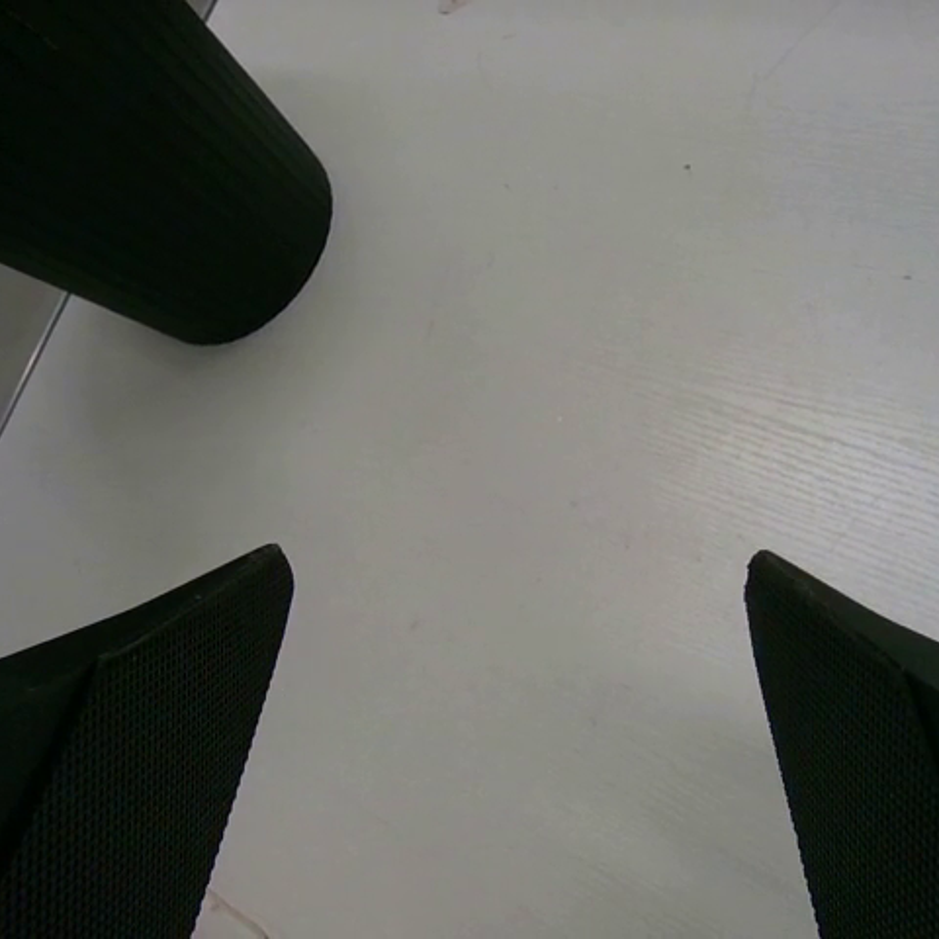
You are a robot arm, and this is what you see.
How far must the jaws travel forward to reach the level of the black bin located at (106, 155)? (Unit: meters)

0.310 meters.

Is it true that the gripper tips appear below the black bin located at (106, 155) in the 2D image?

Yes.

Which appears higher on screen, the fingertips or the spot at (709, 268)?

The spot at (709, 268).

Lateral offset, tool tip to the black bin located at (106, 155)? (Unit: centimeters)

Left: 23.3 centimeters.

